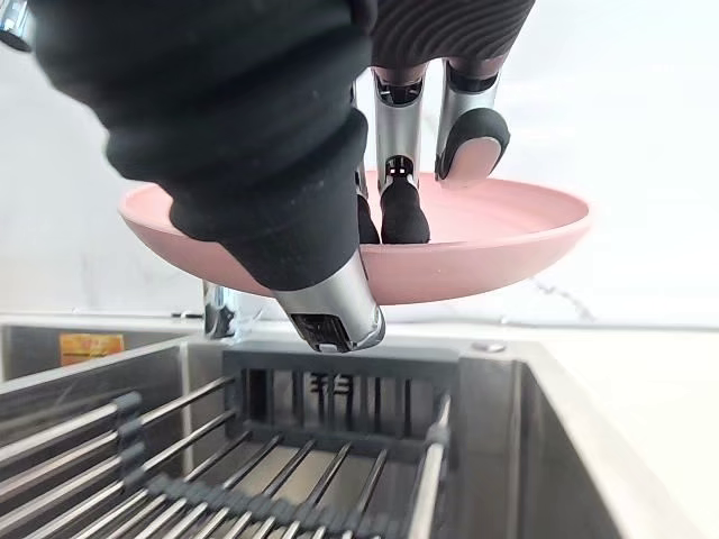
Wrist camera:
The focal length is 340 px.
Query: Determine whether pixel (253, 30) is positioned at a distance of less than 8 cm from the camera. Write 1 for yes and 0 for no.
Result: 1
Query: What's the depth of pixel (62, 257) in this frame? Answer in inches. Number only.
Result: 21.9
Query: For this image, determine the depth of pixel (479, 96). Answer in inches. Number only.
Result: 4.7
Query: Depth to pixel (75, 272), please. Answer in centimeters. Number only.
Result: 55.2
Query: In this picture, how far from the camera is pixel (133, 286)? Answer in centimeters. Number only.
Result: 52.5
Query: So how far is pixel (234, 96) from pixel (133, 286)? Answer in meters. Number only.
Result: 0.583
